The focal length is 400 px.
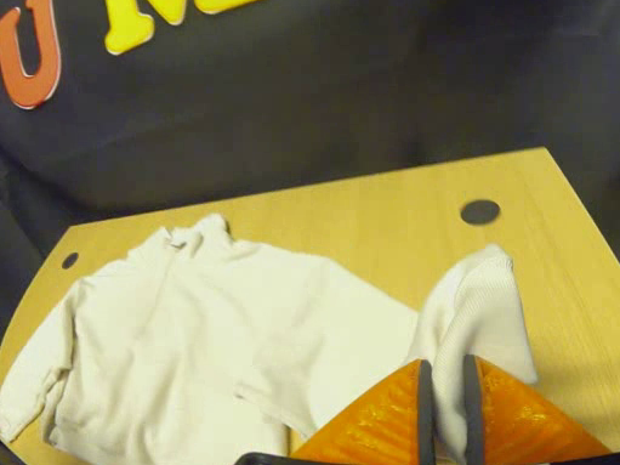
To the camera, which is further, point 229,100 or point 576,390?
point 229,100

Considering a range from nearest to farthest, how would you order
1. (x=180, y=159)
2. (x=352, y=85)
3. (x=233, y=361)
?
(x=233, y=361) → (x=352, y=85) → (x=180, y=159)

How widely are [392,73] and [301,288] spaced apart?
1.206 feet

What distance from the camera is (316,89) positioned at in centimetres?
56.7

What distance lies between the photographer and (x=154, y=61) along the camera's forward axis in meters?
0.581

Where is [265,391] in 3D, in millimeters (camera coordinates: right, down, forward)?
(-56, 176, 360)

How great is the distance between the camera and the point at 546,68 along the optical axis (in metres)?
0.458

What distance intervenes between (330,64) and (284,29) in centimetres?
9.5

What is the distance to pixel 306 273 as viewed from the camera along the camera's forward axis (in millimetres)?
486

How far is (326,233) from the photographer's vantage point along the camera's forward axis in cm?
55.5

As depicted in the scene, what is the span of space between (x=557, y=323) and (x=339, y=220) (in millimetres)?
347

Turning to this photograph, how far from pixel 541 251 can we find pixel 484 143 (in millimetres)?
278

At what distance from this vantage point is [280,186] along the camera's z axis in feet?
2.352

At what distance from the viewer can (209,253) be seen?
24.24 inches

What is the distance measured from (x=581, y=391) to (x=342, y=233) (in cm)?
37.6

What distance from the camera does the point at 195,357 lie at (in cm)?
42.9

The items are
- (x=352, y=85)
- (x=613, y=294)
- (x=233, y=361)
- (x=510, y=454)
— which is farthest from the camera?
(x=352, y=85)

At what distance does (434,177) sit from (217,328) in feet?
1.327

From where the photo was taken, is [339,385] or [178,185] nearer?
[339,385]

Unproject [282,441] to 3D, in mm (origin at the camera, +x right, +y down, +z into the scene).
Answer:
(-45, 216, 316)

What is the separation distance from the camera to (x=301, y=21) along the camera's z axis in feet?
1.607

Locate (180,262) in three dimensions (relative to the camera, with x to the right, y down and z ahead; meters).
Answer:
(-0.221, 0.060, 0.629)

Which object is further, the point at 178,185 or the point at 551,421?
the point at 178,185
